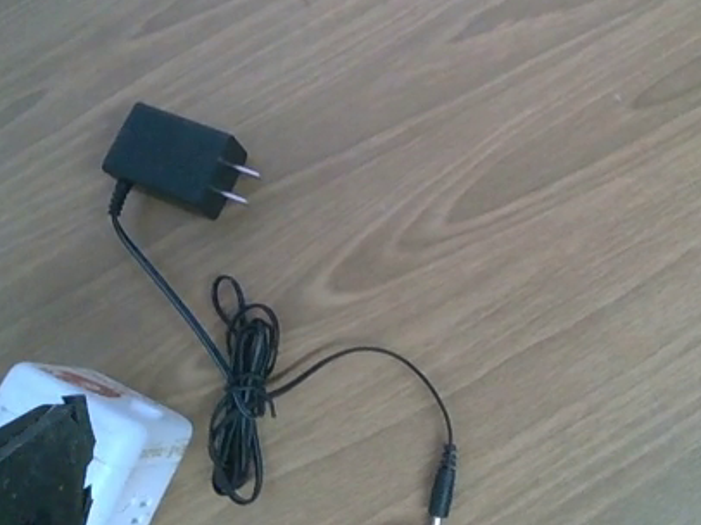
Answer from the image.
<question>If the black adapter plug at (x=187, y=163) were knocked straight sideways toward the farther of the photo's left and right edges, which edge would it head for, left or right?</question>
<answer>right</answer>
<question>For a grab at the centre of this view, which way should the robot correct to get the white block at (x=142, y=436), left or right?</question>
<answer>left</answer>
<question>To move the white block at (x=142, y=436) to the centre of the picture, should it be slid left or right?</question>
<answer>right</answer>
